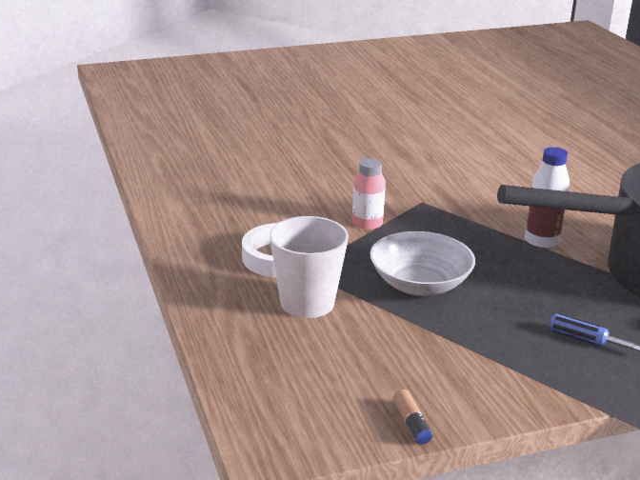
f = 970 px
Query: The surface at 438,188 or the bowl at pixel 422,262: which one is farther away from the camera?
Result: The surface at 438,188.
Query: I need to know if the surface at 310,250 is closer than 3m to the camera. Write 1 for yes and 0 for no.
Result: 1
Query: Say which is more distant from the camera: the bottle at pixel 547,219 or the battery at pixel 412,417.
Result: The bottle.
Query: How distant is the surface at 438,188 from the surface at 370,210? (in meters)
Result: Approximately 0.17m.
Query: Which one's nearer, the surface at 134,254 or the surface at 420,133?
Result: The surface at 420,133.
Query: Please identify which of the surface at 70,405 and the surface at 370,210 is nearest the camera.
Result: The surface at 370,210.
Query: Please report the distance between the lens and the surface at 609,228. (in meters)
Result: Approximately 1.35m.
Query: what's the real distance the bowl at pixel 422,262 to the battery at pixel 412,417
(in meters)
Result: Approximately 0.32m.
